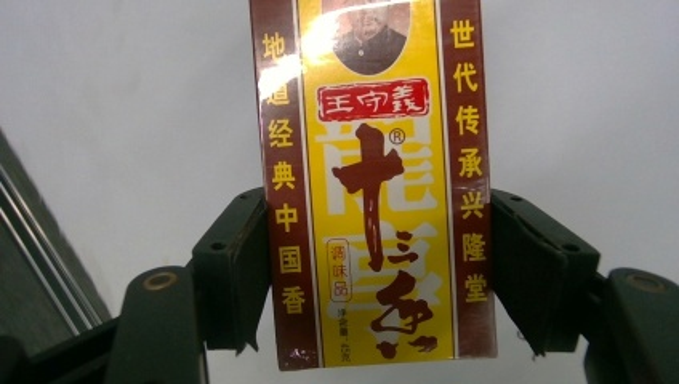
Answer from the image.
From the look of it, the surface at 74,255 is 178 mm from the camera.
In this image, the depth of the surface at 167,306 is roughly 54 mm.
In camera coordinates, the surface at 197,229 has a depth of 169 mm.
